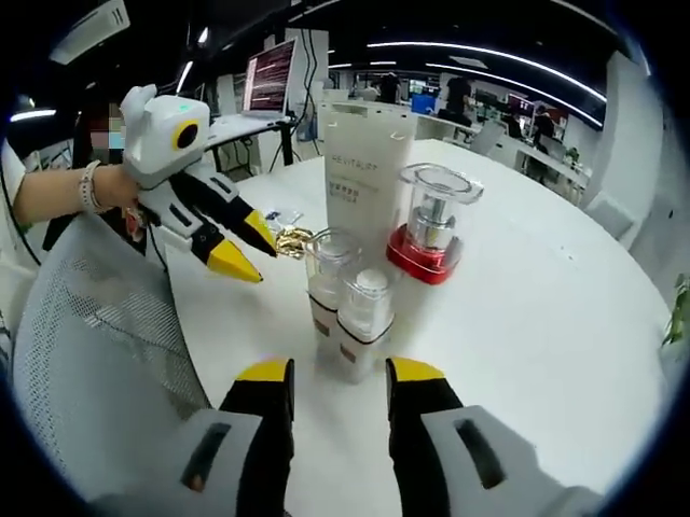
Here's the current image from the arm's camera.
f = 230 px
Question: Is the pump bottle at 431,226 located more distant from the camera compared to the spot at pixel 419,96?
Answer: Nope

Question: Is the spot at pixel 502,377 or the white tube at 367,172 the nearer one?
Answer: The white tube at 367,172, by the look of it.

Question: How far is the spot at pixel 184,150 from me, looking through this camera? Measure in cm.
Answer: The depth is 14.0 cm.

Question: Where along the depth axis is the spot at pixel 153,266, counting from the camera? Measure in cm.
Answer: Maybe 26.4 cm.

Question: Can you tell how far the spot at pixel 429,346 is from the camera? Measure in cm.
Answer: About 20.2 cm.

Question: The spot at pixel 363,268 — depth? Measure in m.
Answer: The spot at pixel 363,268 sits about 0.116 m away.

